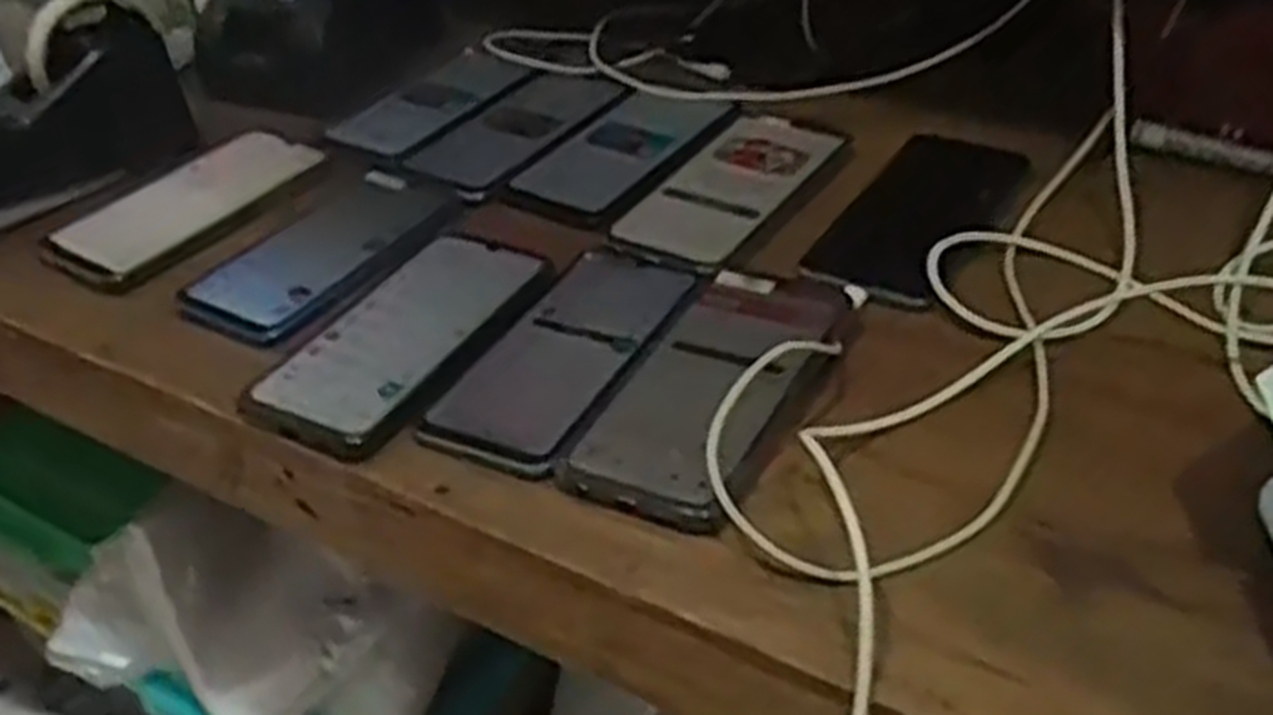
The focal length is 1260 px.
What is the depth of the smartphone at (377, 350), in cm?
63.8
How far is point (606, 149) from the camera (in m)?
0.782
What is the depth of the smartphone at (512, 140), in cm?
82.0
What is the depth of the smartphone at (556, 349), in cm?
62.1
